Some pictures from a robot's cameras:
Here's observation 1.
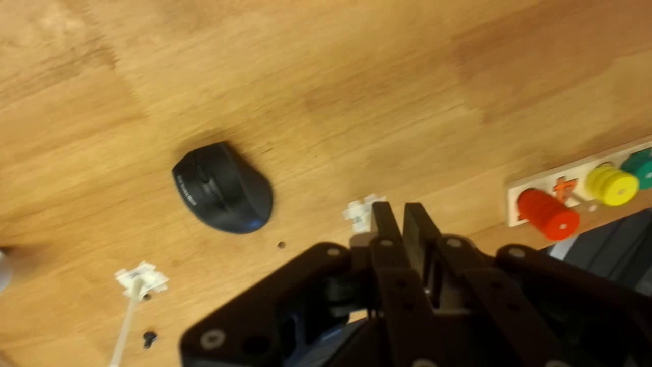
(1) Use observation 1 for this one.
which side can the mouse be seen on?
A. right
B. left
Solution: B
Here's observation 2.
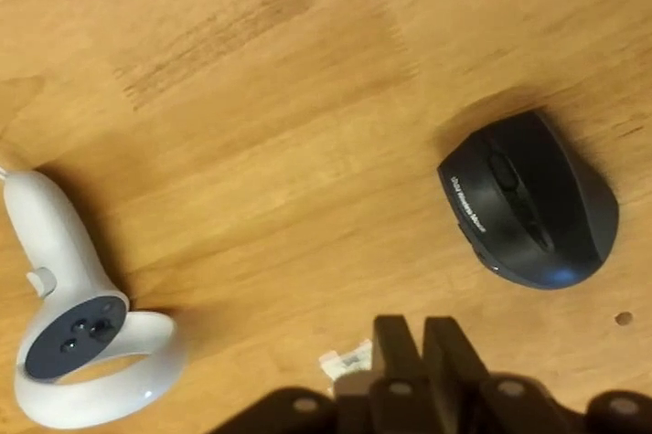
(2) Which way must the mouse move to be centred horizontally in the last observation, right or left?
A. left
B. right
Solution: A
